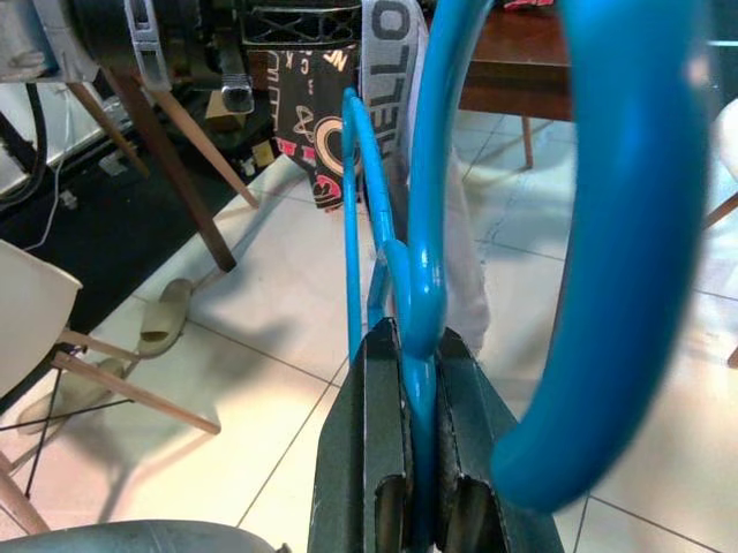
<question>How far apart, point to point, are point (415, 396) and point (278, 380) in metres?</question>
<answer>The real-world distance between point (415, 396) and point (278, 380) is approximately 1.046m.</answer>
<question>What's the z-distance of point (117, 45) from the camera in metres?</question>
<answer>Point (117, 45) has a depth from the camera of 0.182m.</answer>
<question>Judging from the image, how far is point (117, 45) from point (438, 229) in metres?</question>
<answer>As the crow flies, point (117, 45) to point (438, 229) is 0.171m.</answer>
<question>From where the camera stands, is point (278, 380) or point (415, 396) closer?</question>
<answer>Between point (278, 380) and point (415, 396), the one more in the foreground is point (415, 396).</answer>
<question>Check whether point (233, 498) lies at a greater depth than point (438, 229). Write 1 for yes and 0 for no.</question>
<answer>1</answer>
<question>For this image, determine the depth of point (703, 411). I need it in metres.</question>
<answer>Point (703, 411) is at a depth of 0.839m.</answer>
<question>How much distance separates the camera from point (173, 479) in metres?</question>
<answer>Point (173, 479) is at a depth of 0.925m.</answer>
